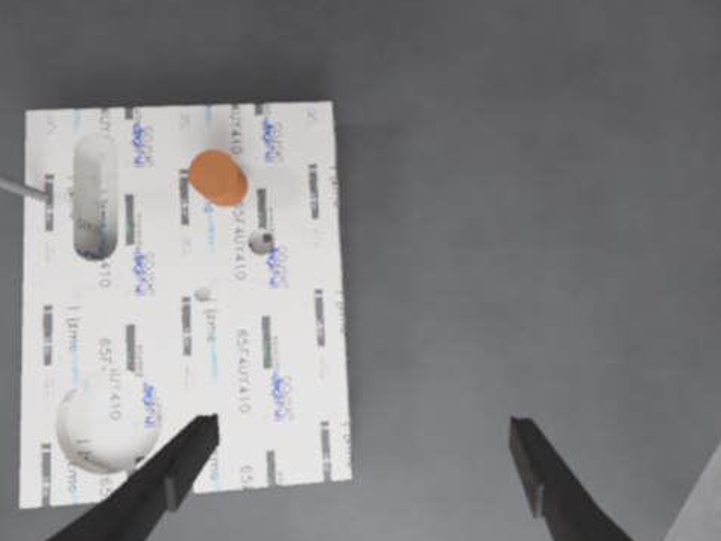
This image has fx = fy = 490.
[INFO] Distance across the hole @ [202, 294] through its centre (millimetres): 7
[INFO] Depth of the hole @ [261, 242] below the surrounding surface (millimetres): 10
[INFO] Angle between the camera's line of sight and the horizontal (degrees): 84
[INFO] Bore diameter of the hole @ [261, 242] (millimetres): 12
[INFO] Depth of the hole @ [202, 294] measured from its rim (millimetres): 4
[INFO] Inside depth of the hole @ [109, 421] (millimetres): 8
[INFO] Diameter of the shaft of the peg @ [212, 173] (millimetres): 20
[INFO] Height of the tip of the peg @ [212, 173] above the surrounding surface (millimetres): 20
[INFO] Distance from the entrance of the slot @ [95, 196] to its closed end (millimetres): 23
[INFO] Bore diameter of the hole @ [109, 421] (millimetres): 44
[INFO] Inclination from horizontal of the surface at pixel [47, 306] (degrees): 0
